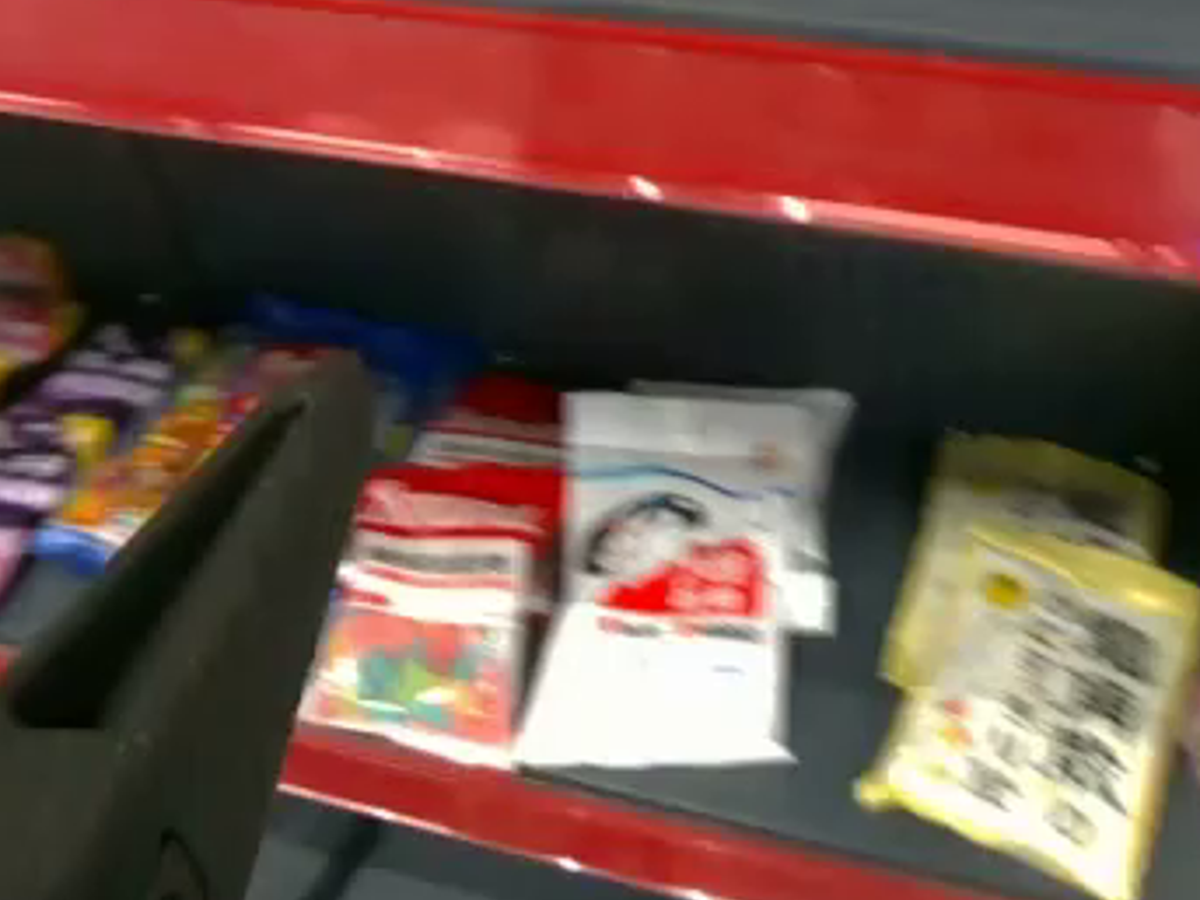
After rotating the image 180 degrees, is the white packet @ (662, 677) on the left or right of the yellow packet @ (1037, 733)?

right

A point one quarter of the way from the yellow packet @ (1037, 733) toward the white packet @ (662, 677) lies on which side of the yellow packet @ (1037, 733), left or right?

left

